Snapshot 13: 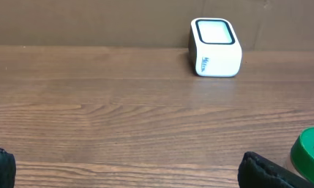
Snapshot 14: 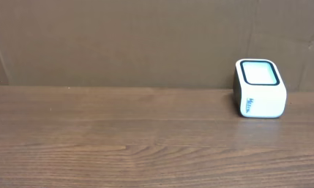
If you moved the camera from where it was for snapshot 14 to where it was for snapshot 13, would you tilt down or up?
Down

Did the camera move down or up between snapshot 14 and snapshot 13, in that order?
Down

